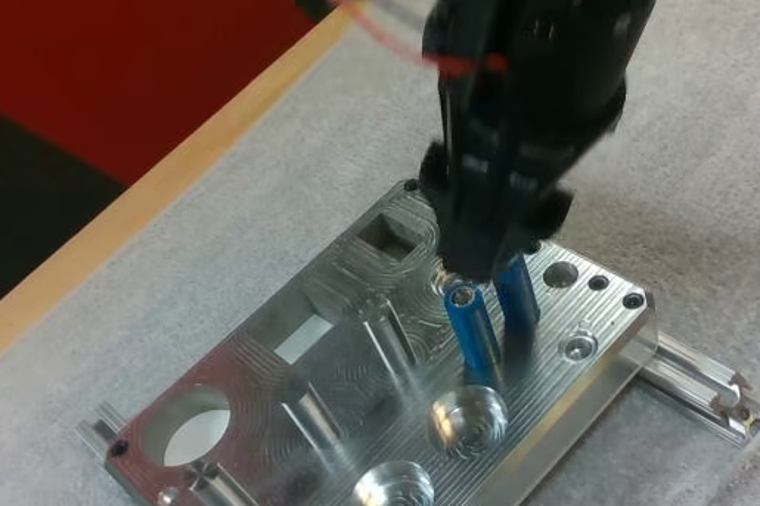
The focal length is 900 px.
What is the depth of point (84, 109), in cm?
92.1
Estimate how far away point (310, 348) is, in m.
0.47
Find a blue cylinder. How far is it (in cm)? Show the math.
Location: (464, 303)
Edges: (455, 331), (488, 320)
Span in the image = sqrt((488 - 455)^2 + (331 - 320)^2) = 35 px
Real span: about 1.6 cm
Depth = focal length * real span / span in the image = 900 * 1.6 / 35 = 41.1 cm
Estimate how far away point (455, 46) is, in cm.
28.2
